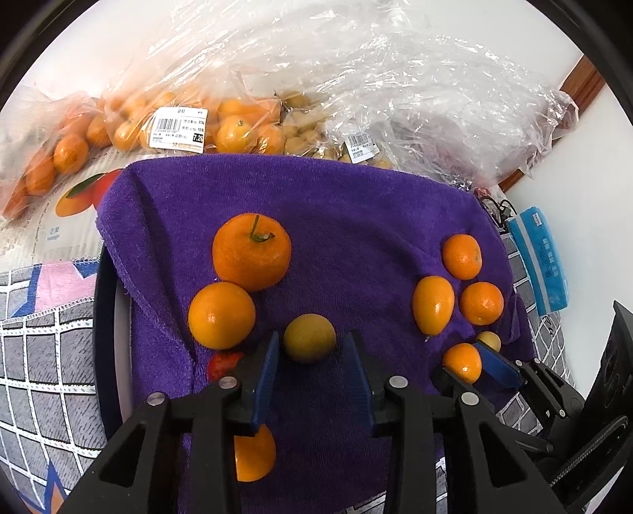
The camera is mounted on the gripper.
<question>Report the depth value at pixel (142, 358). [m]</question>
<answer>The estimated depth of pixel (142, 358) from the camera is 0.100 m.</answer>
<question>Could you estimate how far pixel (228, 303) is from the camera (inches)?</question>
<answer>Measured from the camera, pixel (228, 303) is 4.1 in away.</answer>
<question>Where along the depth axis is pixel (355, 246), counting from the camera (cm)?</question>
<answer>Along the camera's viewing axis, pixel (355, 246) is 17.4 cm out.</answer>
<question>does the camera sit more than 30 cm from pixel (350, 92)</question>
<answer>no</answer>
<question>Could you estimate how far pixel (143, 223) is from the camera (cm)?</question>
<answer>The camera is separated from pixel (143, 223) by 11.3 cm.</answer>
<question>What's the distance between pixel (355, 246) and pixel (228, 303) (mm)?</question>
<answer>The distance of pixel (355, 246) from pixel (228, 303) is about 104 mm.</answer>
